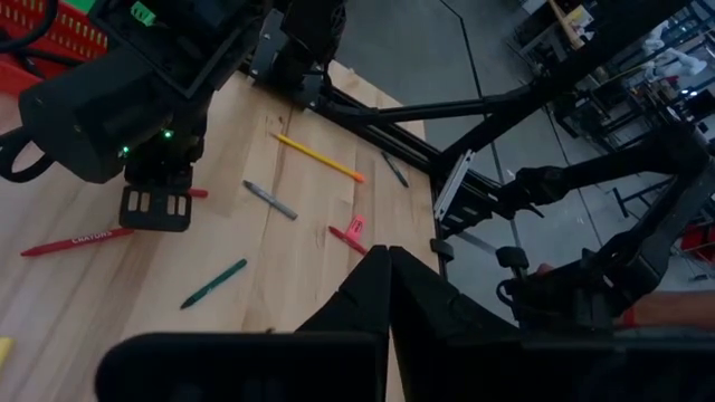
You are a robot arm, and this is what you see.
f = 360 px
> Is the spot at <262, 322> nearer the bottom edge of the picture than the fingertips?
Yes.
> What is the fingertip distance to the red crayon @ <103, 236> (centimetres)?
About 36.5 centimetres.
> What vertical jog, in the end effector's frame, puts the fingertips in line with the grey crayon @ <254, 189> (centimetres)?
Down by 9.4 centimetres.
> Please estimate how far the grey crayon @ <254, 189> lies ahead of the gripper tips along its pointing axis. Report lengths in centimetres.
About 37.5 centimetres.
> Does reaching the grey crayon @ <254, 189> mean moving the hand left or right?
Left.
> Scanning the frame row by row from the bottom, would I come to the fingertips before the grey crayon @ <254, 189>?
Yes.
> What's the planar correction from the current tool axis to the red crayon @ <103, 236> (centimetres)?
Left by 26.8 centimetres / down by 9.7 centimetres.
